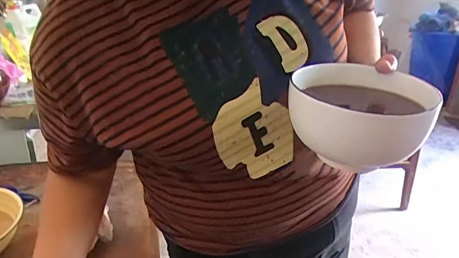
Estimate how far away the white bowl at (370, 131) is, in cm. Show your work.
Edge pixels: (288, 111), (440, 111)
True span ≈ 17.1 cm
Span in the image = 440 - 288 = 152 px
Focal length ≈ 390 px
Depth = focal length · true span / span in the image = 390 · 17.1 / 152 = 43.9 cm
